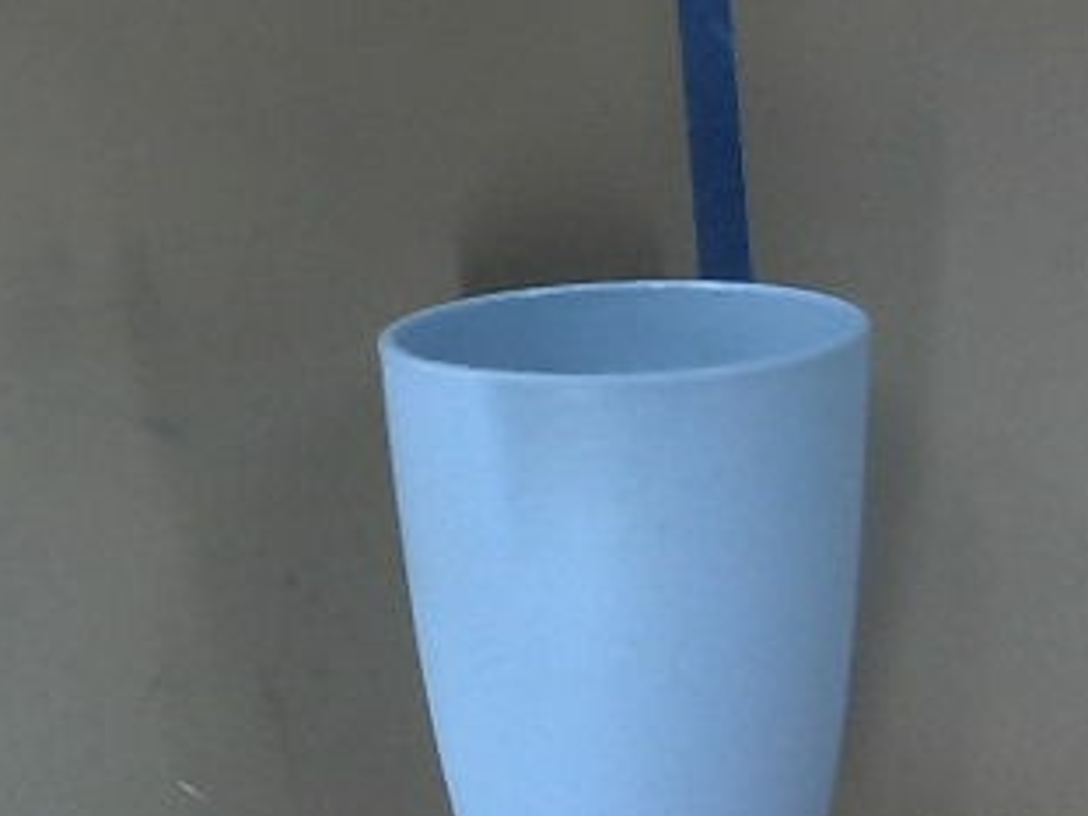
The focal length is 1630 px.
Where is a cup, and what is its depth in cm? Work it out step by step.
Pixel: (624, 460)
Edges: (418, 639), (851, 639)
Size in the image = 851 - 418 = 433 px
Actual size ≈ 6.8 cm
Depth = focal length * actual size / size in the image = 1630 * 6.8 / 433 = 25.6 cm
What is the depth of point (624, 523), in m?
0.24
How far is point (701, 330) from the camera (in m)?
0.29
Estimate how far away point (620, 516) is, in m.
0.24
